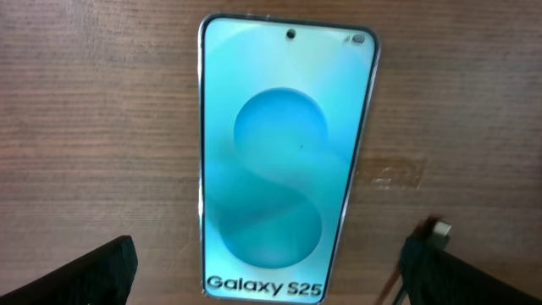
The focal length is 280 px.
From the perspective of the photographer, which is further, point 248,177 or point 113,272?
point 248,177

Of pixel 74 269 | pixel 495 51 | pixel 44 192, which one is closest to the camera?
pixel 74 269

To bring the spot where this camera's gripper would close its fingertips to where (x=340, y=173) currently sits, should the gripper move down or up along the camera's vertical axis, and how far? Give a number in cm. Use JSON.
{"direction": "up", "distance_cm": 2.5}

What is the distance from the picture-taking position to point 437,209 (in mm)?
145

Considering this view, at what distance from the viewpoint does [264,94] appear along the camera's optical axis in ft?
0.372

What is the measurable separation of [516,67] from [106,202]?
0.669ft

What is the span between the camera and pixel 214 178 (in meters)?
0.128

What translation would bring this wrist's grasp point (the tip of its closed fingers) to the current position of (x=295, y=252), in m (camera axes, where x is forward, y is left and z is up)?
(0.047, -0.013, -0.018)

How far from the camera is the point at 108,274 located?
79 millimetres

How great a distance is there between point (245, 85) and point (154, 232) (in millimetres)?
95

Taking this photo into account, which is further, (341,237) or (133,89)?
(341,237)

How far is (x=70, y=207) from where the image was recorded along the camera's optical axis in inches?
5.57

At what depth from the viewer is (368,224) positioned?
14.8cm

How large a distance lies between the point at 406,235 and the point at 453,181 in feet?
0.123

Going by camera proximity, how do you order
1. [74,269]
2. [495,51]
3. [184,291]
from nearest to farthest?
[74,269]
[495,51]
[184,291]

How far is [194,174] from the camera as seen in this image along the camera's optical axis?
136mm

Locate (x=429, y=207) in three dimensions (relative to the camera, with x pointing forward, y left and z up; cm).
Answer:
(14.5, -8.4, -2.9)

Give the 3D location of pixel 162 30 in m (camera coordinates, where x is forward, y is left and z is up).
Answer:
(0.112, 0.045, 0.051)

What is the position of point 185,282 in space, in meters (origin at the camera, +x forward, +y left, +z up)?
(0.161, 0.051, -0.076)

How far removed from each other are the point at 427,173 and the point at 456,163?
0.59 inches

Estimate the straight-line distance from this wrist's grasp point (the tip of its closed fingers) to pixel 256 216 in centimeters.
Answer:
4.0

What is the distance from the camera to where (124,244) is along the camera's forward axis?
0.088 meters

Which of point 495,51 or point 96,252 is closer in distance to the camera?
point 96,252

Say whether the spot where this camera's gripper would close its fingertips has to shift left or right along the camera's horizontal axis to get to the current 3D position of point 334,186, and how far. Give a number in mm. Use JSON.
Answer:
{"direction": "right", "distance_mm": 31}

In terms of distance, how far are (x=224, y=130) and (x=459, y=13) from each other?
0.356 ft

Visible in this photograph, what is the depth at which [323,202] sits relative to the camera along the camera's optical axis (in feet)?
0.433

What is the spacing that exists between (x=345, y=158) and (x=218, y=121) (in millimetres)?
58
